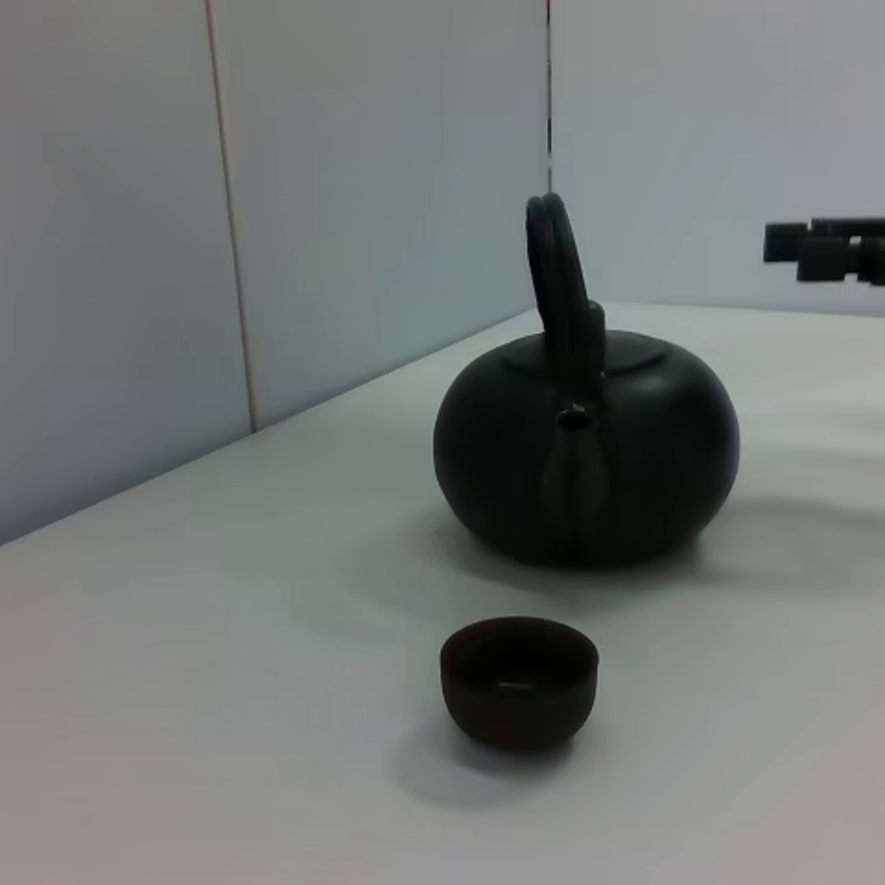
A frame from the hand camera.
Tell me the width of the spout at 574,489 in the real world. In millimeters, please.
25 mm.
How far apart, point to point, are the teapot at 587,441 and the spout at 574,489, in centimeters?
2.1 cm.
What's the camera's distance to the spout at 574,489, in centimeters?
44.5 cm.
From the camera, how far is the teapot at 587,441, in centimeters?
43.6 cm.
